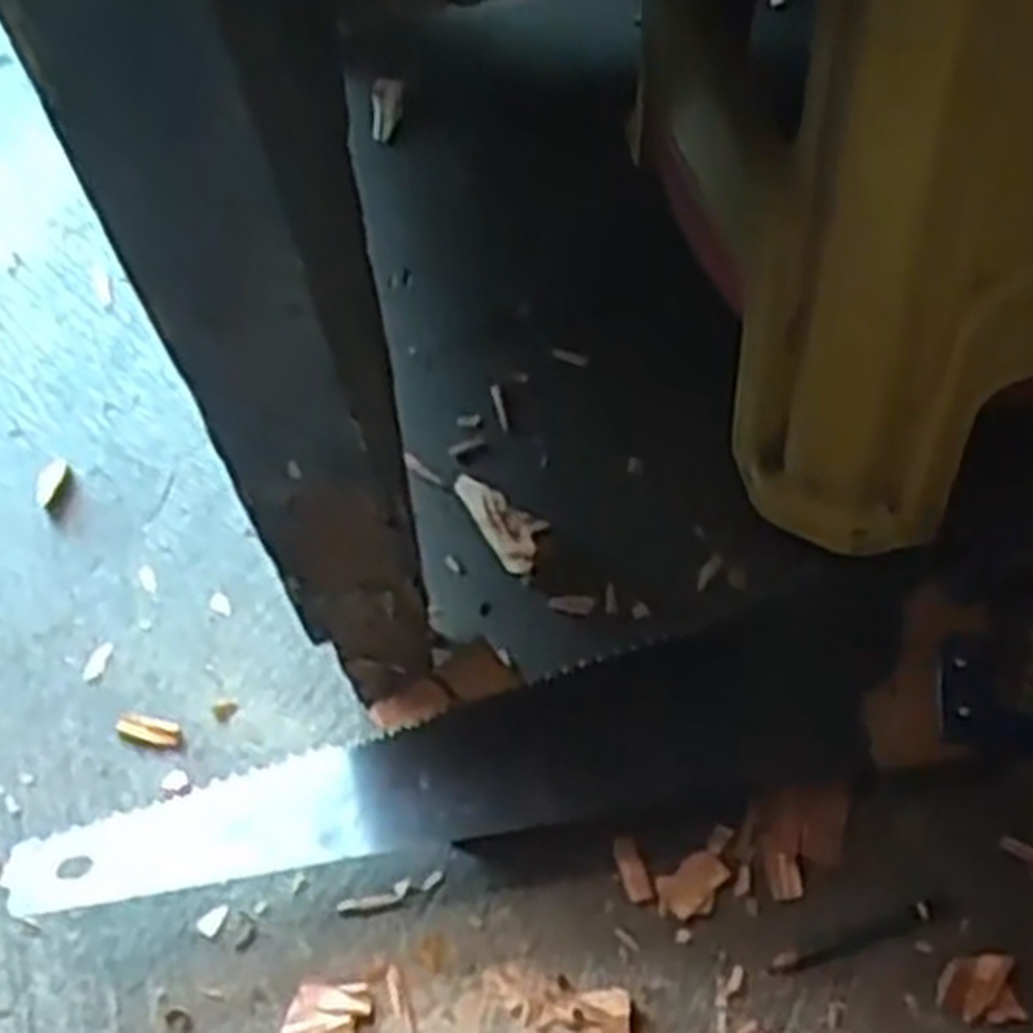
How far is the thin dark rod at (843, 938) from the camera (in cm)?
56.8
